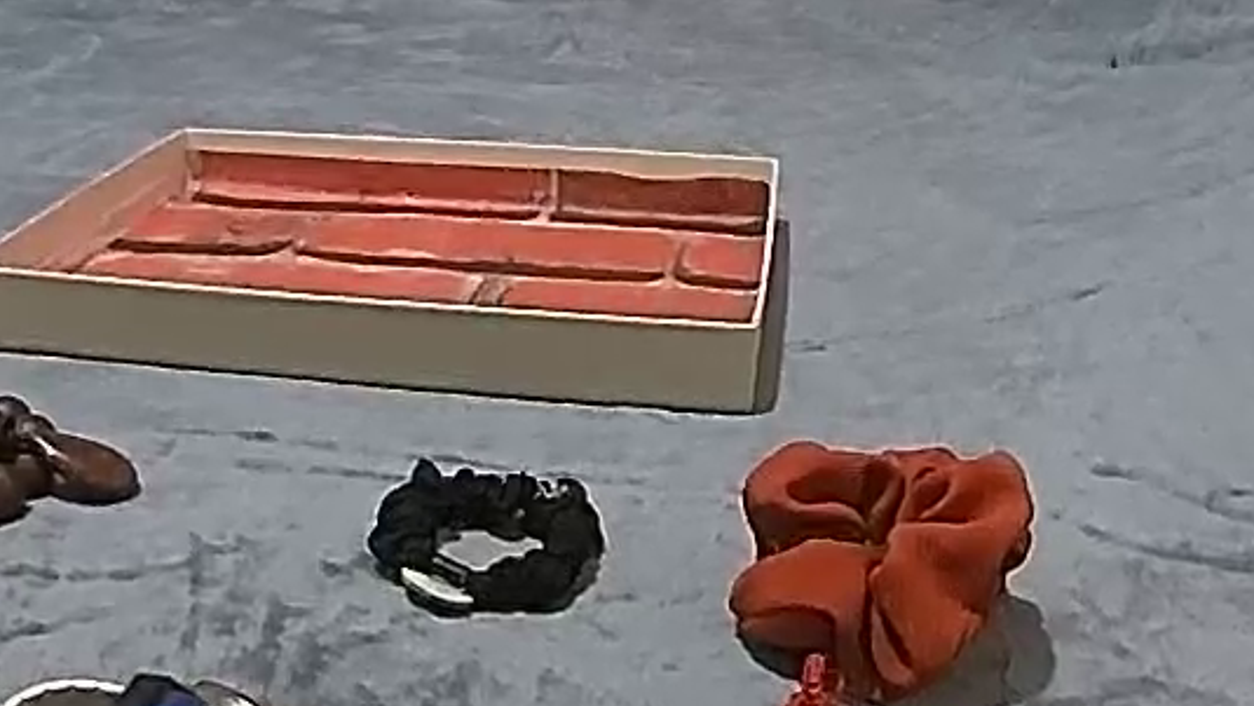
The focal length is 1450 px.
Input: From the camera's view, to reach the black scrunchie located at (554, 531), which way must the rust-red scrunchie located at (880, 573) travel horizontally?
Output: left
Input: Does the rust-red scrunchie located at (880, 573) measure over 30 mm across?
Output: yes
